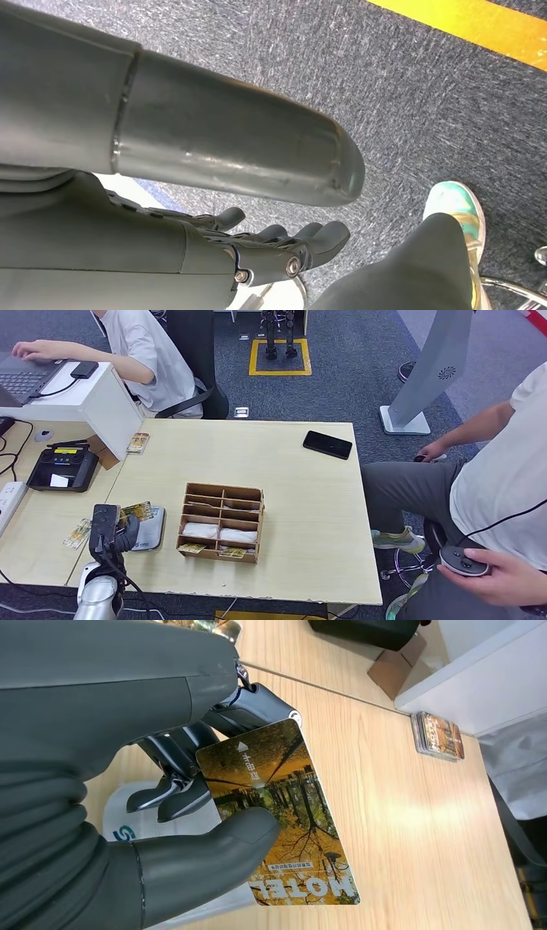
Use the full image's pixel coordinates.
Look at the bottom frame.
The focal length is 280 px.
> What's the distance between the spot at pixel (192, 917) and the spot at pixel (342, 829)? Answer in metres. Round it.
0.15
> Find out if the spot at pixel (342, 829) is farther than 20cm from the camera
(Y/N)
Y
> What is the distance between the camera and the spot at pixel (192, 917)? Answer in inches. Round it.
6
